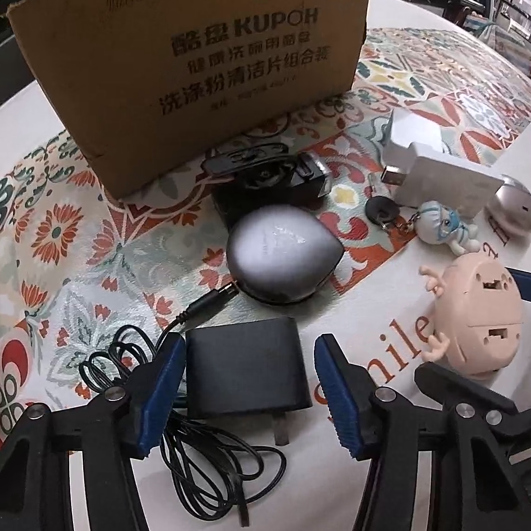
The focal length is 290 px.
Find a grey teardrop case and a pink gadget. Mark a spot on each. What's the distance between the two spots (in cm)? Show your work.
Grey teardrop case: pixel (282, 252), depth: about 13.3 cm
Pink gadget: pixel (479, 301), depth: about 10.7 cm
Difference in the image plane: about 10.1 cm
Depth difference = 13.3 - 10.7 = 2.6 cm
Distance = sqrt(difference in the image plane^2 + depth difference^2) = sqrt(10.1^2 + 2.6^2) = 10.4 cm
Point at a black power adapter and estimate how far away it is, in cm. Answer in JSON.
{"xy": [241, 368], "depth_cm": 11.2}
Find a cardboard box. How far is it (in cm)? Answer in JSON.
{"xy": [158, 55], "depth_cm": 10.6}
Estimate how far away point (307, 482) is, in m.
0.113
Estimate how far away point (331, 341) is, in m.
0.104
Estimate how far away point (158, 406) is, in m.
0.077
